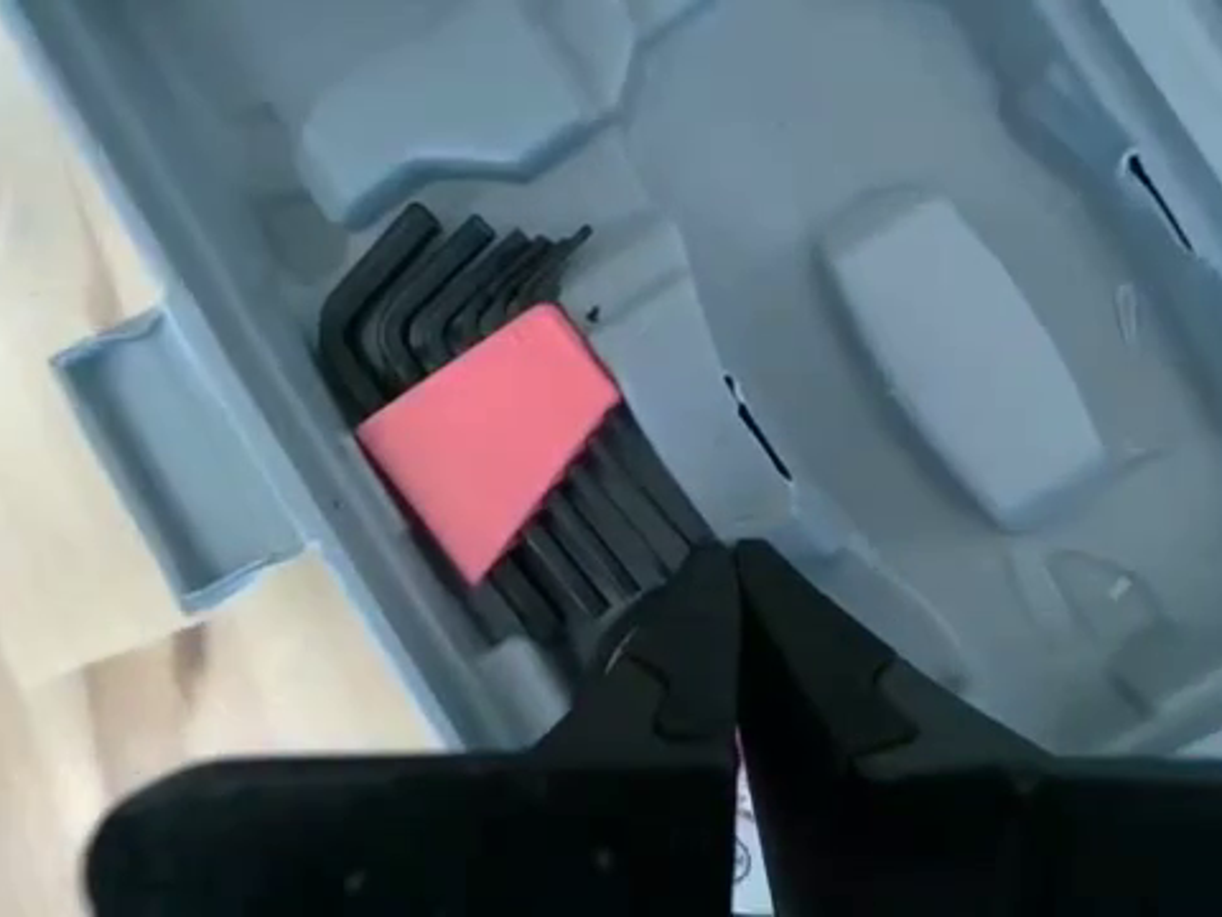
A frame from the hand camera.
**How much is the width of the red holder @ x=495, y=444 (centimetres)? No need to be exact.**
2

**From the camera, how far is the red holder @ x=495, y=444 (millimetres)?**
117

